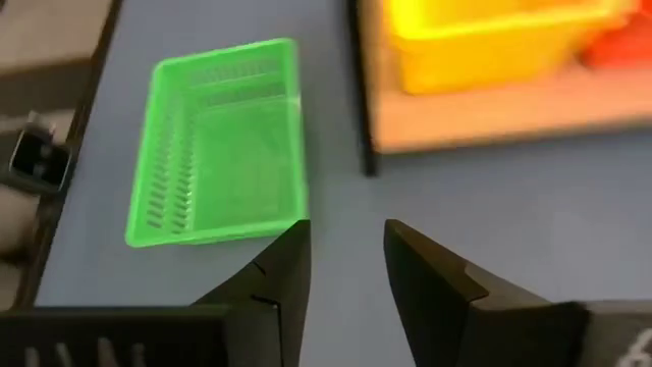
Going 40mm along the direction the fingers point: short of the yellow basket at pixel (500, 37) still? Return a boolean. True
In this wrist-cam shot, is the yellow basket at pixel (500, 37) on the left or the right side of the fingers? Measured against the claw, the yellow basket at pixel (500, 37) lies right.
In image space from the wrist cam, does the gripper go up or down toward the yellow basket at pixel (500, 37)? In this camera frame, the fingers aim at the yellow basket at pixel (500, 37) once they move up.
